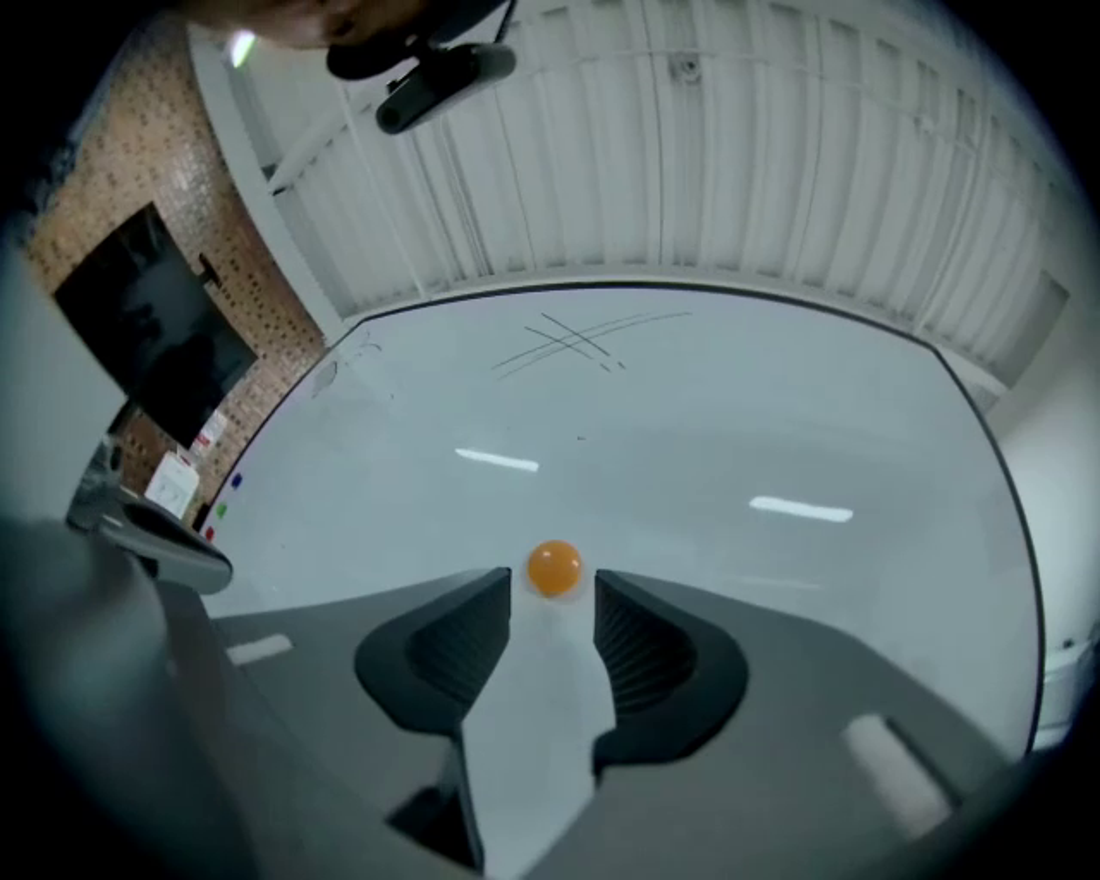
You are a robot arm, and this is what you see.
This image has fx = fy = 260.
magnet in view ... Yes
